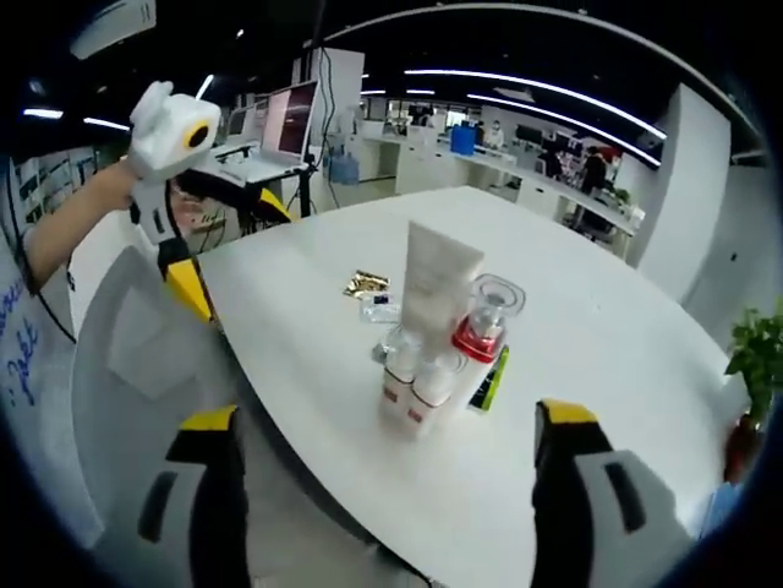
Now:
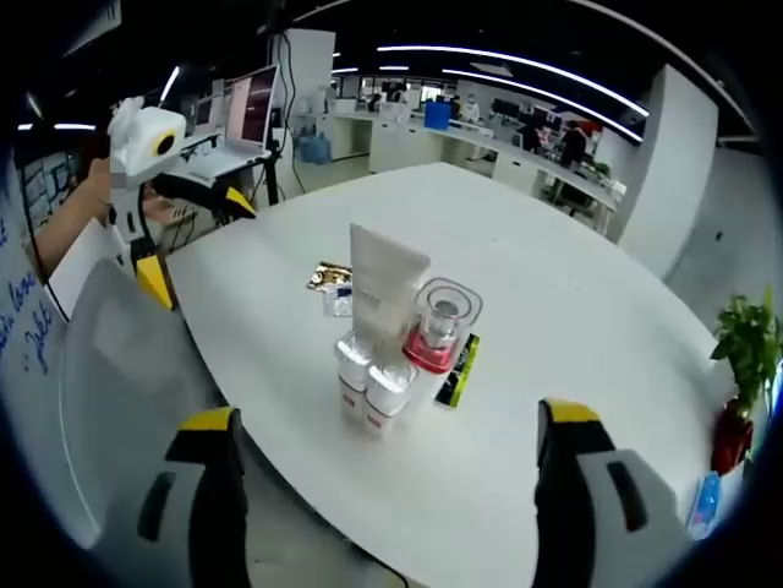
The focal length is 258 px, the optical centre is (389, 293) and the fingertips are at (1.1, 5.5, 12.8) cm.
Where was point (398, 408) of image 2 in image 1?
[443, 399]
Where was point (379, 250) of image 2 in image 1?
[435, 245]
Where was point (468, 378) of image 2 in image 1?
[499, 384]
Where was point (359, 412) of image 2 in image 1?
[400, 406]
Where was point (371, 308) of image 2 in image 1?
[422, 301]
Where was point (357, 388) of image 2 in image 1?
[404, 379]
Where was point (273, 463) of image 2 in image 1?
[304, 461]
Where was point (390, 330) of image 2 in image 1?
[439, 323]
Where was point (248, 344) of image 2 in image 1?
[283, 345]
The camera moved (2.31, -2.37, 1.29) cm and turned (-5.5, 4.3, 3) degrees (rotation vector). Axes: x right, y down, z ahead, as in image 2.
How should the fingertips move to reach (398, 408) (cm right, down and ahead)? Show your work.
Same point in image 1: (443, 399)
Lens distortion: small
Without the rotation = (443, 399) rotated by (5.5, -4.3, -3) degrees = (426, 368)
Disparity in y = 368 - 408 = -40 px
Pixels from centre = 368 - 293 = 75 px
Depth = (focal length × move down - pixels from centre × move ahead) / disparity = (258 × (-2.37) - 75 × 1.29) / (-40) = (-611.46 - 96.75) / (-40) = -708.21 / (-40) = 17.7 cm
Right of the camera ≈ 0.7 cm
Down from the camera ≈ 8.5 cm
Offset = (right, down, depth) - fingertips = (0.7, 8.5, 17.7) - (1.1, 5.5, 12.8) = (-0.4, 3.0, 4.9) cm
Would closing now pinch that exact spot? no
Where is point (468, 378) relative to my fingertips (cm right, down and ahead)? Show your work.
Same point in image 1: (499, 384)
Lens distortion: too large to triangulate
Estimated depth ≈ 29.2 cm
Right of the camera ≈ 9.6 cm
Down from the camera ≈ 10.4 cm
Offset = (right, down, depth) - fingertips = (9.6, 10.4, 29.2) - (1.1, 5.5, 12.8) = (8.5, 4.9, 16.4) cm
Would closing now pinch that exact spot? no
